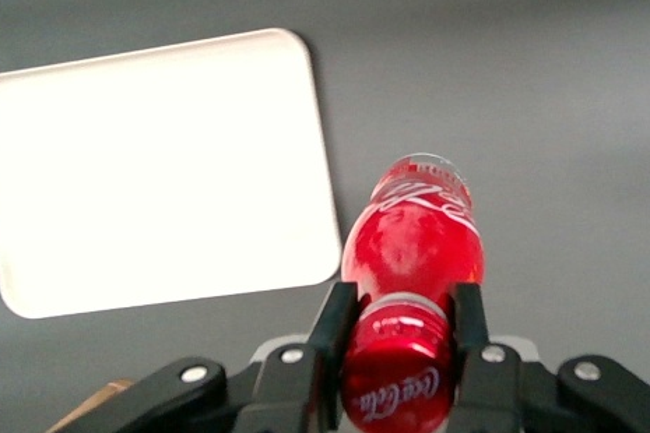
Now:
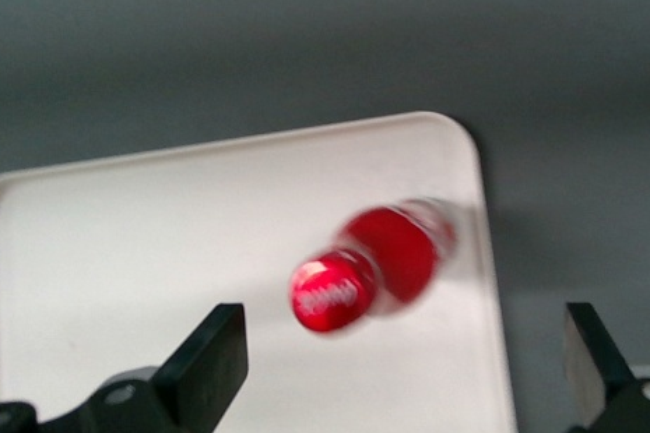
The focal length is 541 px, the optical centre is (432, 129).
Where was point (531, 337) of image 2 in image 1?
[346, 171]
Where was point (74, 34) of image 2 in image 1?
out of view
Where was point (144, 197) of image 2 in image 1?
[86, 90]
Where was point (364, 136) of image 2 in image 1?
[234, 45]
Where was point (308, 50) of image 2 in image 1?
out of view
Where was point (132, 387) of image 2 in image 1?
on the gripper
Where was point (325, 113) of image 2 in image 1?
[207, 30]
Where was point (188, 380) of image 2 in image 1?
on the gripper
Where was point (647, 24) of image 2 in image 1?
out of view
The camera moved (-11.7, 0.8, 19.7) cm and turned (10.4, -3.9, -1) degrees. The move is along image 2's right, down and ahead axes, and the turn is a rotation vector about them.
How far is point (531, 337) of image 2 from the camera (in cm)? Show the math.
Same point in image 1: (346, 171)
Lens distortion: small
Without the rotation = (346, 171) rotated by (-10.4, 3.9, 1) degrees = (380, 270)
Shift in x = 380 - 531 = -151 px
Pixels from centre = 380 - 432 = -52 px
Depth = (focal length * move right - pixels from centre * move ahead) / shift = (541 * (-11.7) - (-52) * 19.7) / (-151) = (-6329.7 - (-1024.4)) / (-151) = -5305.3 / (-151) = 35.1 cm
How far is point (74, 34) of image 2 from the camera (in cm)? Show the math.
Same point in image 1: out of view, so can't triangulate
Depth by eye: about 40.3 cm
